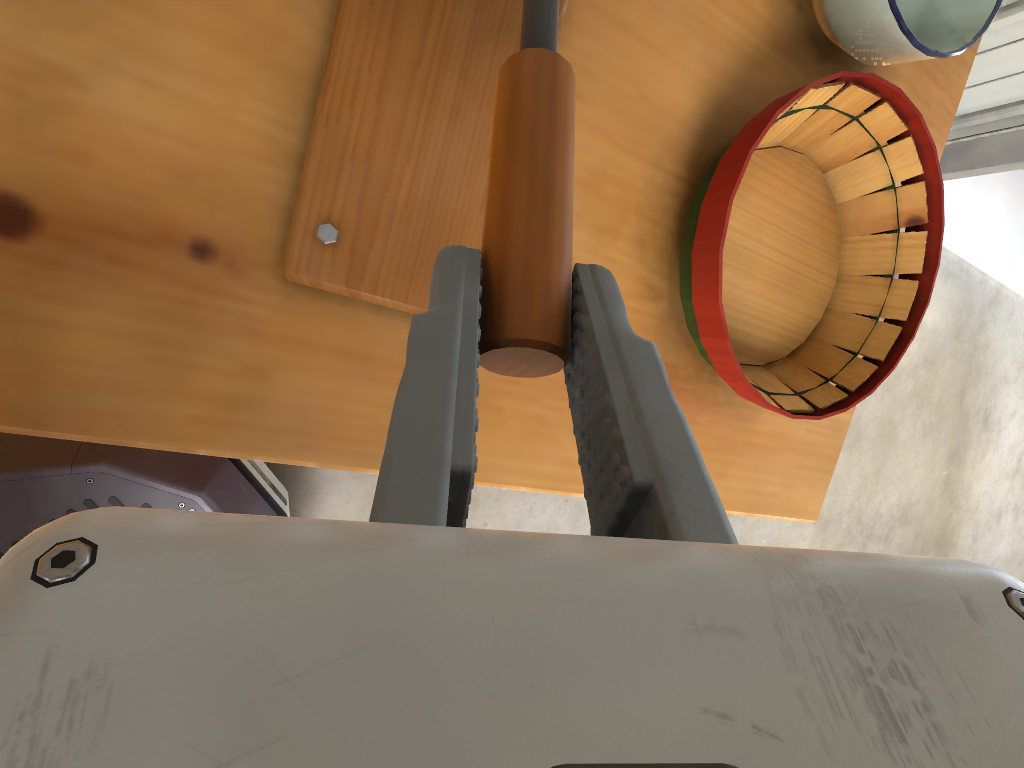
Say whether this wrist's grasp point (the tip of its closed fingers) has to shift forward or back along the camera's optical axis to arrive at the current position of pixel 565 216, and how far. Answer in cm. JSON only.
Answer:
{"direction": "back", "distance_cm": 2.1}

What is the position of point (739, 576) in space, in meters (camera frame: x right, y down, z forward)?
(0.023, 0.020, 0.050)

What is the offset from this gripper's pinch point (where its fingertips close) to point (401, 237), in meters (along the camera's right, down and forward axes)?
(-0.065, -0.049, 0.135)

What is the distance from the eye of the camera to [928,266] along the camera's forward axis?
0.412 m

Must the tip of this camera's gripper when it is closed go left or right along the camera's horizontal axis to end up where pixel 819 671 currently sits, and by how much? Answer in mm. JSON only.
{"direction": "right", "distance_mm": 26}

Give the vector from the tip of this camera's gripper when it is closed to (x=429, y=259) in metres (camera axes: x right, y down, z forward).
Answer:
(-0.051, -0.039, 0.144)

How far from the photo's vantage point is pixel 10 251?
8.97 inches

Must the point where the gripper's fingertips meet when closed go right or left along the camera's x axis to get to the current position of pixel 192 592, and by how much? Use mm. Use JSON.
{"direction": "left", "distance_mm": 28}

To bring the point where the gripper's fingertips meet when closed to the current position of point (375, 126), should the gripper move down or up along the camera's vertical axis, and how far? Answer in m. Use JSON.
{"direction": "up", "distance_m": 0.104}

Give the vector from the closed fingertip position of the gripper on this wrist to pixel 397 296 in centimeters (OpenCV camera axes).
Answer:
(-6.9, -1.6, 14.1)

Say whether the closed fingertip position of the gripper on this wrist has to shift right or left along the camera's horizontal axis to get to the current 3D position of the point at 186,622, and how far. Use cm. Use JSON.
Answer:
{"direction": "left", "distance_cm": 2.8}

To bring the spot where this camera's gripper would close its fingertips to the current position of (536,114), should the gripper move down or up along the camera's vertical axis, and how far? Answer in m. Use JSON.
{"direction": "up", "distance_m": 0.036}

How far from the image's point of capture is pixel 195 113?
0.245m

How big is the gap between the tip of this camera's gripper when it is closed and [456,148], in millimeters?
174

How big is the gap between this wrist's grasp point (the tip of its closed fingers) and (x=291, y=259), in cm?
16.9

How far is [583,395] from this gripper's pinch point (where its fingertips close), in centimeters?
5.4

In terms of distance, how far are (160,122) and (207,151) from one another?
0.072 feet

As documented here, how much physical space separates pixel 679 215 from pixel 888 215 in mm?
197

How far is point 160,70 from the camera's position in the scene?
0.236m

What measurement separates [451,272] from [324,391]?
21.4 centimetres
